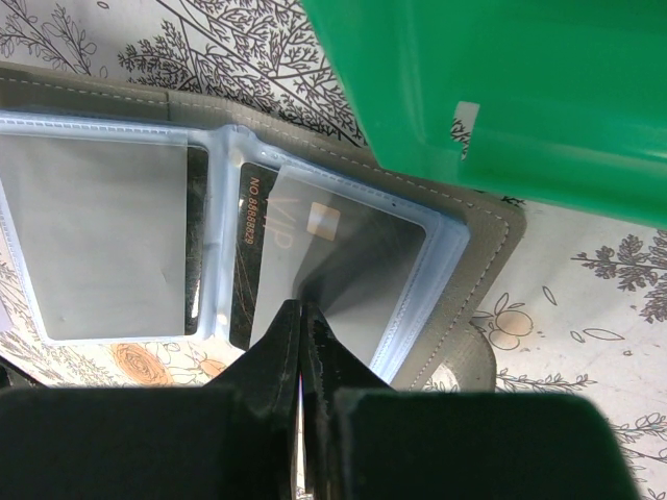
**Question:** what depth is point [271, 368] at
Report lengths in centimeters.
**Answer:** around 8.8 cm

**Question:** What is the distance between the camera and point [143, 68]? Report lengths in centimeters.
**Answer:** around 13.0 cm

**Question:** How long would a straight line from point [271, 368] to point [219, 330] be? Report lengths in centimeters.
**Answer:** around 9.2 cm

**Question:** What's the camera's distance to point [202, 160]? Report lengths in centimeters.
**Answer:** around 12.3 cm

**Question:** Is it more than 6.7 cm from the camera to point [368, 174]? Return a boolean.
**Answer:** true

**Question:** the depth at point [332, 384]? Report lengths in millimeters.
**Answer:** around 80 mm

